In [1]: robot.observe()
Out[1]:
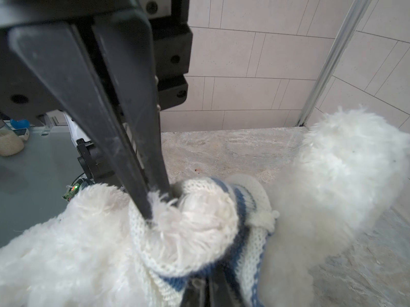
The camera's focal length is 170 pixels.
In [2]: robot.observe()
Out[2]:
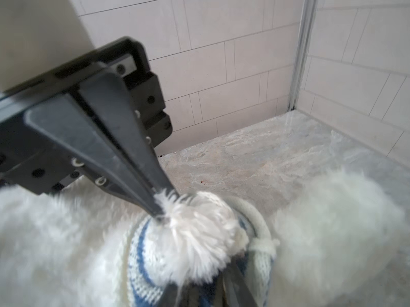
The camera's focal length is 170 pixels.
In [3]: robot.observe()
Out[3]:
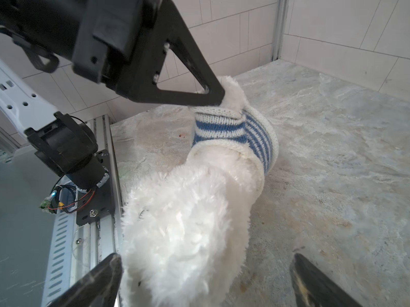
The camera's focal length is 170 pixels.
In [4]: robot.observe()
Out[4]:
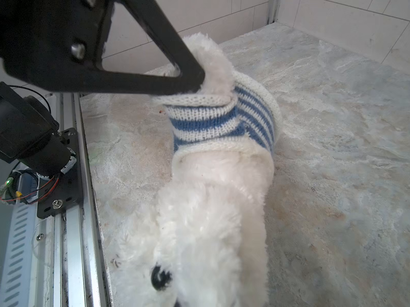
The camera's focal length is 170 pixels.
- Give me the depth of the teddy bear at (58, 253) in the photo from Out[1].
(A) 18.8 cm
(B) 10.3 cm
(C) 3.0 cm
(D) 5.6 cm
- (B) 10.3 cm
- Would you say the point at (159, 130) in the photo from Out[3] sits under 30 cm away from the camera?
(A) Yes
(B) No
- (B) No
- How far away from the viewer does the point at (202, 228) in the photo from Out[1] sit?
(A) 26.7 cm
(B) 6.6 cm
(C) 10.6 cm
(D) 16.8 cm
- (B) 6.6 cm
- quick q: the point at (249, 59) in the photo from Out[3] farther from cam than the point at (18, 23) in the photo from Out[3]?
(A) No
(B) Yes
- (B) Yes
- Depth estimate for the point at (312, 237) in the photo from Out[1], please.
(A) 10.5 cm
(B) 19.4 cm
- (A) 10.5 cm
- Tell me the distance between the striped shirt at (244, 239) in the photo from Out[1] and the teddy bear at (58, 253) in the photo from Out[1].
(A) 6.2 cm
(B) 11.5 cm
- (B) 11.5 cm
